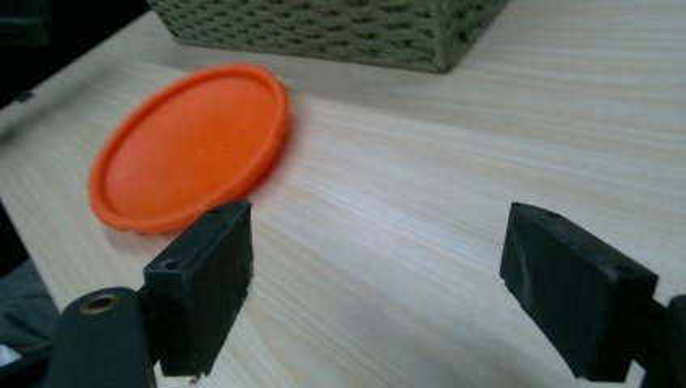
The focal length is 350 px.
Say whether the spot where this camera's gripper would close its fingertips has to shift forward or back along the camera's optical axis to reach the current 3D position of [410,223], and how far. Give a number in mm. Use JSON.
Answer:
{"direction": "forward", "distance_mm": 52}

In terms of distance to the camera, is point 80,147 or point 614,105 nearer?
point 614,105

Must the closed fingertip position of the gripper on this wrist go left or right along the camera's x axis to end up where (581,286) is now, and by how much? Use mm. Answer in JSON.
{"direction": "right", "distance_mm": 38}

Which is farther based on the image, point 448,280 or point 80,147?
point 80,147

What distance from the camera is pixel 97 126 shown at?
0.363 metres

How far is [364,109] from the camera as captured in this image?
23.0cm

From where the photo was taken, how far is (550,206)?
5.82 inches

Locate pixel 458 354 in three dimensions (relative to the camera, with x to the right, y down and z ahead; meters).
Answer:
(0.041, 0.057, 0.124)

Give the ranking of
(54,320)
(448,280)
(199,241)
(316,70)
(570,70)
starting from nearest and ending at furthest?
(199,241) < (448,280) < (570,70) < (316,70) < (54,320)

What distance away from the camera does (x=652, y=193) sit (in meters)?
0.137

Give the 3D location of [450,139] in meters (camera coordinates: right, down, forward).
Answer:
(0.058, -0.029, 0.189)

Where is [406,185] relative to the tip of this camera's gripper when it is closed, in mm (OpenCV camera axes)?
(24, -11, 67)

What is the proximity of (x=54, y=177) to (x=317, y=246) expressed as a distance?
11.71 inches

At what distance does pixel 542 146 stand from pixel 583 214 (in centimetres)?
4.0

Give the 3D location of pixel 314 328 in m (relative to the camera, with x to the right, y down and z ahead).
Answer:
(-0.012, 0.057, 0.147)

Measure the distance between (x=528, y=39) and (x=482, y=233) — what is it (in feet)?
0.484

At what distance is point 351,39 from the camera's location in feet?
0.828

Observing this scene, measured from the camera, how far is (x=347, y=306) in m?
0.149

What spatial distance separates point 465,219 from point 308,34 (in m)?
0.201

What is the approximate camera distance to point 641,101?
16.6 centimetres

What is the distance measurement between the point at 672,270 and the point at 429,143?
0.367ft

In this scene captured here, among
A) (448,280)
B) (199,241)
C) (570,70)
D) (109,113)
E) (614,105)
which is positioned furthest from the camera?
(109,113)

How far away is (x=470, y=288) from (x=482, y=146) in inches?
3.05

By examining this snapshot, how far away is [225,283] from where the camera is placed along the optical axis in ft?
0.255

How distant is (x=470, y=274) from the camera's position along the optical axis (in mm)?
141

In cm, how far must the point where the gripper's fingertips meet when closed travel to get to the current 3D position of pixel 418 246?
5.3

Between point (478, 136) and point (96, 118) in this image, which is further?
point (96, 118)
